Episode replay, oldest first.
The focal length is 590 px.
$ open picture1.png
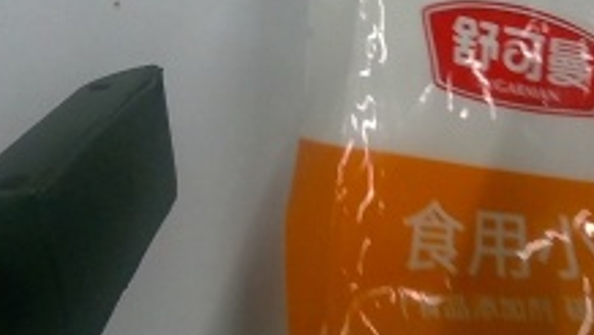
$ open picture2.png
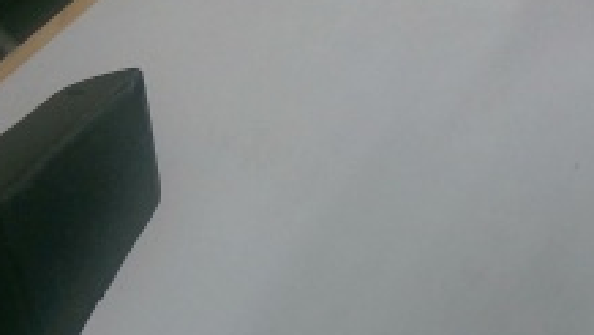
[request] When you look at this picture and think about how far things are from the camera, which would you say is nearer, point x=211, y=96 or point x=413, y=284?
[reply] point x=413, y=284
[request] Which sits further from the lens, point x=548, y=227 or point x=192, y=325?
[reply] point x=192, y=325
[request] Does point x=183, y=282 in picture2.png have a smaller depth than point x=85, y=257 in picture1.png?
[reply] no
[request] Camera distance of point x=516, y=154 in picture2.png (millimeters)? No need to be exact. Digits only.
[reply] 219
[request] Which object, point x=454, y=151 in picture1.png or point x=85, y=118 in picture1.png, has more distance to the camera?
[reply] point x=454, y=151 in picture1.png
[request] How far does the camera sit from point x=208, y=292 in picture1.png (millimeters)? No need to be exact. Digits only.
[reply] 127
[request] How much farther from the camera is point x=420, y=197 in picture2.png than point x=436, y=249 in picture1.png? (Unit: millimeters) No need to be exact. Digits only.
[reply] 106
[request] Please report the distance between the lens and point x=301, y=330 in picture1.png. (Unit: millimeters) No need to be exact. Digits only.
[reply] 119
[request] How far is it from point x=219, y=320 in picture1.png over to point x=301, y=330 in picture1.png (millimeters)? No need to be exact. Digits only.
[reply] 17
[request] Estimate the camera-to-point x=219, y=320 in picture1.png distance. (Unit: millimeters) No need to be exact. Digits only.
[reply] 124
